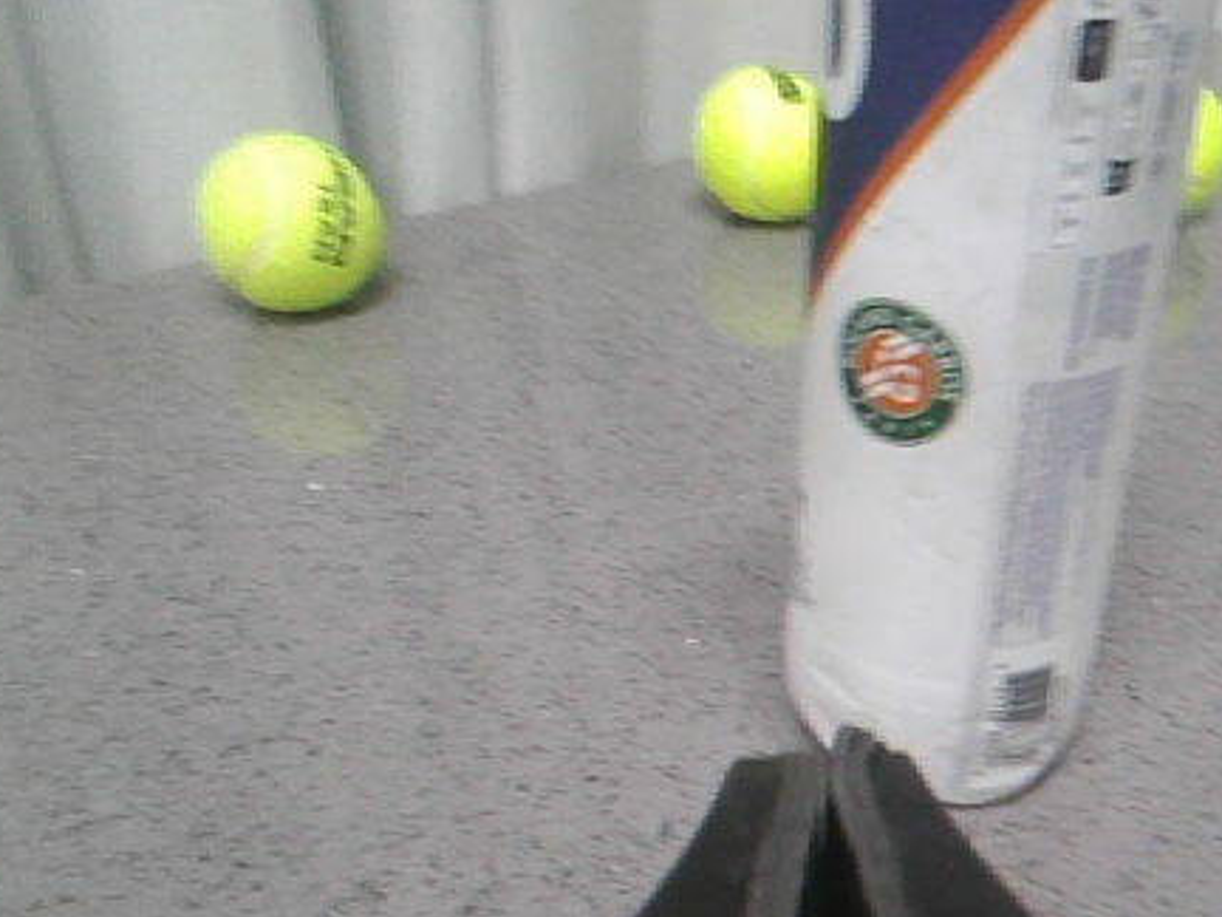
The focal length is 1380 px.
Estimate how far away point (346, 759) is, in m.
0.337
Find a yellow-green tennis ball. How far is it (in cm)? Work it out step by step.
Location: (765, 111)
Edges: (758, 66), (758, 219)
Apparent size = 219 − 66 = 153 px
Actual size ≈ 6.5 cm
Distance = focal length × actual size ÷ apparent size = 1380 × 6.5 ÷ 153 = 58.6 cm
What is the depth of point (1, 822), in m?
0.317
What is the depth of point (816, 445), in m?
0.293
